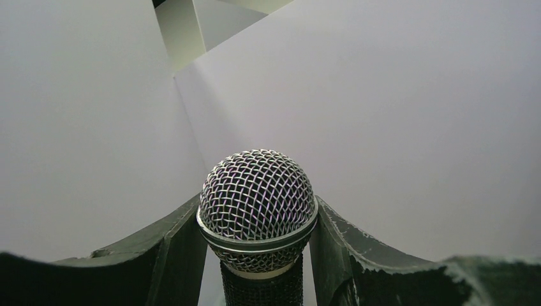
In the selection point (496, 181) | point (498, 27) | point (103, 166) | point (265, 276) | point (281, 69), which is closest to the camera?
point (265, 276)

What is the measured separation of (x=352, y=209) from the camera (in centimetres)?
73.8

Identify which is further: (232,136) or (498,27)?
(232,136)

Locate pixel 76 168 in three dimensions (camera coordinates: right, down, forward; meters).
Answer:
(-0.422, 0.031, 0.583)

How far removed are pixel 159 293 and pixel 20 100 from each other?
643 millimetres

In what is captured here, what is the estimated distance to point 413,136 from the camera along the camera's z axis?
0.625 meters

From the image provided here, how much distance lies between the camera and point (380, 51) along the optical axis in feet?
2.018

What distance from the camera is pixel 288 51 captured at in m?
0.712

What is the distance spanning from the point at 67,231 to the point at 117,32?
0.518m

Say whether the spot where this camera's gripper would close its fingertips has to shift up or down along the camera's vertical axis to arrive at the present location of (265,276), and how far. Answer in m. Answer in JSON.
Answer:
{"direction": "down", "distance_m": 0.025}

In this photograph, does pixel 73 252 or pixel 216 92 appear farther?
pixel 216 92

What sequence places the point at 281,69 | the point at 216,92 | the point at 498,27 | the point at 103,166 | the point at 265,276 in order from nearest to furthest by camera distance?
1. the point at 265,276
2. the point at 498,27
3. the point at 103,166
4. the point at 281,69
5. the point at 216,92

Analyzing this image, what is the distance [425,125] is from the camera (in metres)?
0.609

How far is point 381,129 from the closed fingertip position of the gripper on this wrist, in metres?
0.577

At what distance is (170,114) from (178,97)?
0.080m

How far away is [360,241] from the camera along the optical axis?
3.31 inches

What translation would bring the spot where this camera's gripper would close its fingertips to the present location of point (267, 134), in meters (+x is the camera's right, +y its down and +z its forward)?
(-0.011, -0.081, 0.654)

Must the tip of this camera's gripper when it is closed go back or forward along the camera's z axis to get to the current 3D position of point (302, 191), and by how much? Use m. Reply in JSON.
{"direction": "back", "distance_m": 0.036}

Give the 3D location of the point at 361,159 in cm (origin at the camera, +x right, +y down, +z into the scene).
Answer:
(22.1, 1.4, 69.4)

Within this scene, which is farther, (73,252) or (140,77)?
(140,77)

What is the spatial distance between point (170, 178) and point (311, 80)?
1.586 feet

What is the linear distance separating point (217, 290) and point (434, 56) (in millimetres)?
871

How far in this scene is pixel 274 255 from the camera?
103 millimetres

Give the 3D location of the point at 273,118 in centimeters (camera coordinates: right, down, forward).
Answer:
(-0.2, -10.2, 78.0)

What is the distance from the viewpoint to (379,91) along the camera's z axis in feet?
2.086

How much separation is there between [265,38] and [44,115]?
20.79 inches

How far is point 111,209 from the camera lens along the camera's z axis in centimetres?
63.3
